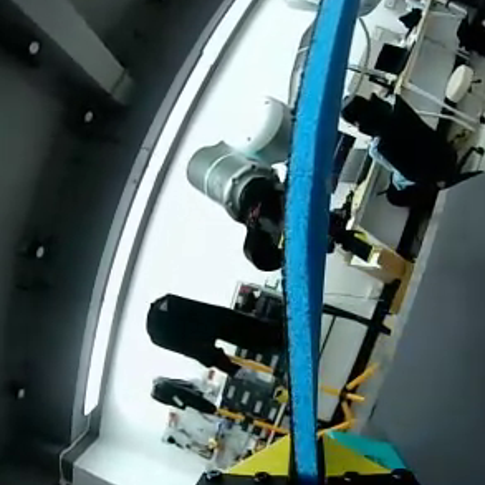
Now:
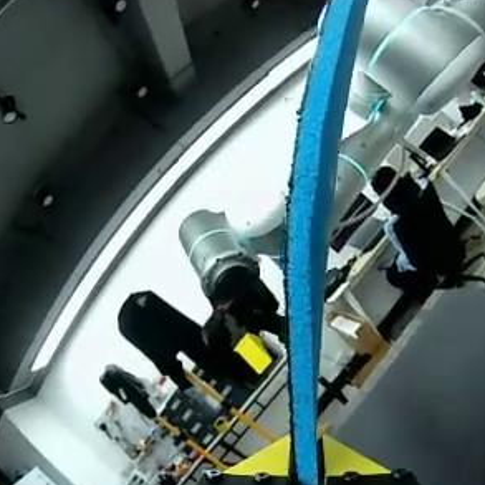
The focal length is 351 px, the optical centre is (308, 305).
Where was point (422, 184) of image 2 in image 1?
[391, 100]
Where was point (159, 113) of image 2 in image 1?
[113, 129]
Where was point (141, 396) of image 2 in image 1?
[196, 396]
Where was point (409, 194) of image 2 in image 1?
[382, 113]
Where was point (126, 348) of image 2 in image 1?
[166, 355]
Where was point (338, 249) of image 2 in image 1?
[334, 190]
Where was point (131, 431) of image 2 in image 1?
[199, 433]
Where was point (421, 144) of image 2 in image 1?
[376, 65]
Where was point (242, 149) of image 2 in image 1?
[206, 130]
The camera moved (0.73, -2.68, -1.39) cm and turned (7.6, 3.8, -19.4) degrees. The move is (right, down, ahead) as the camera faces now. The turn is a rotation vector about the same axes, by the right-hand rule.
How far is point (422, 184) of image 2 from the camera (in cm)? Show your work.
Match in image 1: (391, 100)
Lens distortion: too large to triangulate
Depth by eye ≈ 211.5 cm
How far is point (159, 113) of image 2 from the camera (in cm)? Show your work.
Match in image 1: (113, 129)
Lens distortion: too large to triangulate
Depth by eye ≈ 269.6 cm
